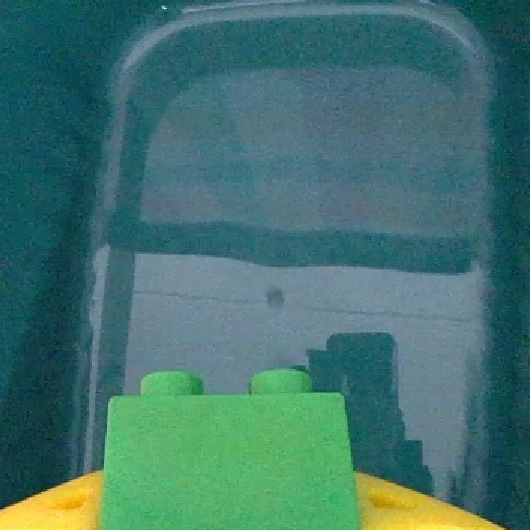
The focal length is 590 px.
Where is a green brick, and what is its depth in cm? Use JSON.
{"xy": [231, 518], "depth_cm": 6.9}
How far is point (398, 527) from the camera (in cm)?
7.1
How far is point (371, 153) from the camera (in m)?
0.200
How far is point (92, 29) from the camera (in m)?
0.201
